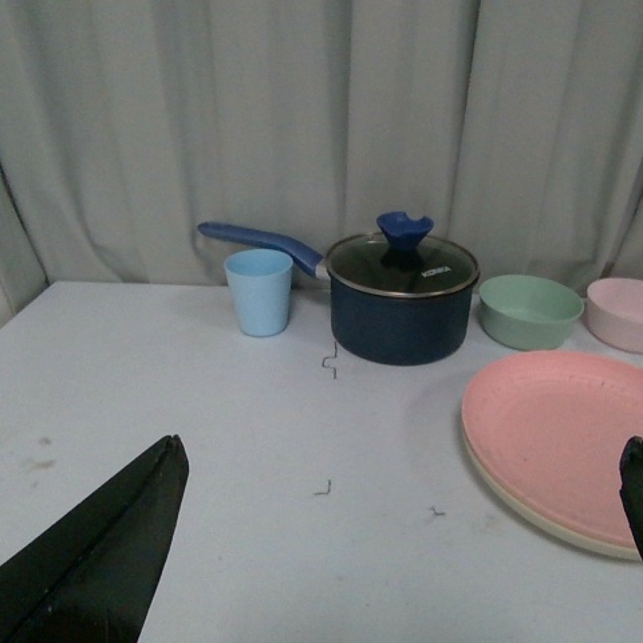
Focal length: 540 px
Query: How far should I advance the hand so its fingertips are level with the pink plate at <606, 434>? Roughly is fine.
Result: 284 mm
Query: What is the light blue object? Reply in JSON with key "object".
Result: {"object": "cup"}
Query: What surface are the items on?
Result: A white tabletop
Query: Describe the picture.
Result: A lidded dark blue pot, a light blue cup, green and pink bowls, and a pink plate sit on a white surface in front of a grey curtain, with dark gripper fingers at the edges.
Query: How far left or right of the fingertips is the pink plate at <606, 434>? Roughly is fine.
Result: 224 mm right
